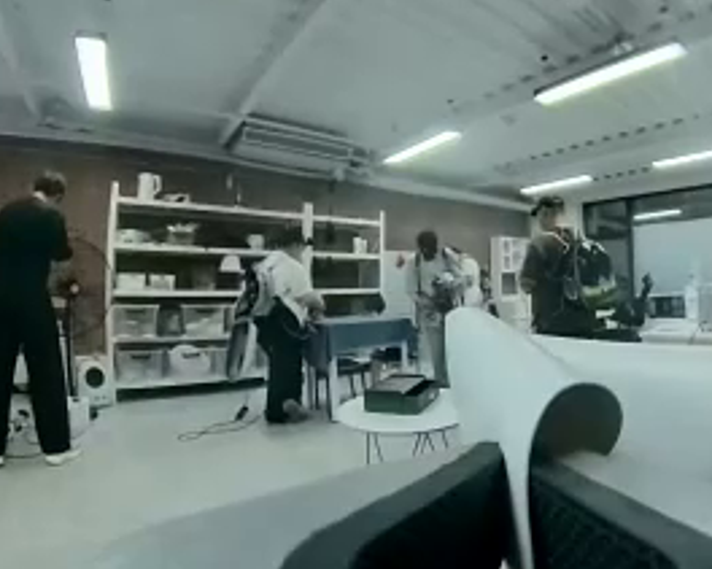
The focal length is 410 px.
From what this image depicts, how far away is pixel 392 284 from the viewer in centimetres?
530.1

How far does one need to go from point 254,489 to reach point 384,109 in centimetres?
355.0

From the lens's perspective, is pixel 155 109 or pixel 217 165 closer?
pixel 155 109

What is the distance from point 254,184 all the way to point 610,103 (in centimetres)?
404.0

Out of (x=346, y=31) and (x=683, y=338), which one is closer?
(x=683, y=338)

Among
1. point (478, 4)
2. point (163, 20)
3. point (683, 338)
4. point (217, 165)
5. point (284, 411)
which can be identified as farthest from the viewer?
point (217, 165)

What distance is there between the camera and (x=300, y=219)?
475.9cm

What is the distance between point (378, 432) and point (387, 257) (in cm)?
416.8

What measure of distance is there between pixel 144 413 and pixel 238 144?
2.796m

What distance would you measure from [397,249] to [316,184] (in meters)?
1.354

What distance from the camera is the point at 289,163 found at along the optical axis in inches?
195.29

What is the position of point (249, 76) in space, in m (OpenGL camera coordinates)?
(-1.017, 1.779, -3.446)

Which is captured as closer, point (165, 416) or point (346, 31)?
point (346, 31)

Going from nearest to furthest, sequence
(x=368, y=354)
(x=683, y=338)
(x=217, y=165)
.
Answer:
(x=683, y=338) → (x=368, y=354) → (x=217, y=165)

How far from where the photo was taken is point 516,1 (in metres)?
2.091

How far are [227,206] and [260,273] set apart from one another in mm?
1783

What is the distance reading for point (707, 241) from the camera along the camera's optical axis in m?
4.141

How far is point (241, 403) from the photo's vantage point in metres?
3.929

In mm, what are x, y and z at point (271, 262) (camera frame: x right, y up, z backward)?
(-648, 160, -3220)

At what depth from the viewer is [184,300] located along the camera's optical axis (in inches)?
173.63

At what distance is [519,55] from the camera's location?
2.728m

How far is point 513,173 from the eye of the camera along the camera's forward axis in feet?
17.405

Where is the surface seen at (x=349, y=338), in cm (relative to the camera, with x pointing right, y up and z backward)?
(-6.0, -43.2, -335.1)
